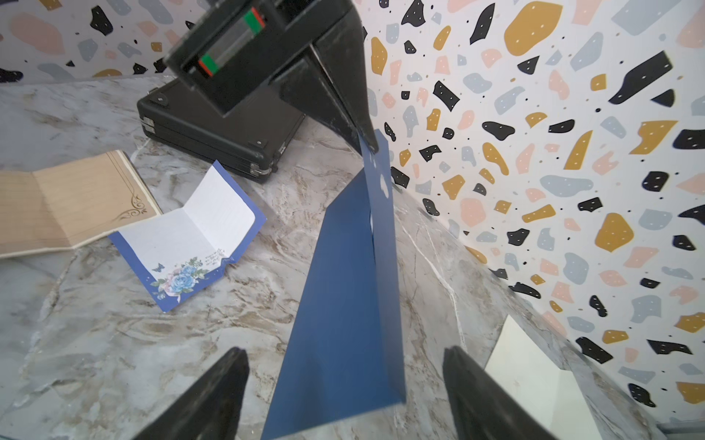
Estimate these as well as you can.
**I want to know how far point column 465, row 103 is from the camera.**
44.3cm

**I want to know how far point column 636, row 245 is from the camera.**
38.1cm

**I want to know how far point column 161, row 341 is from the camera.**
26.2cm

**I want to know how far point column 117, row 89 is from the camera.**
44.9cm

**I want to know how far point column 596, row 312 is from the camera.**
45.2cm

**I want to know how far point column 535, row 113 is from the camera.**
39.1cm

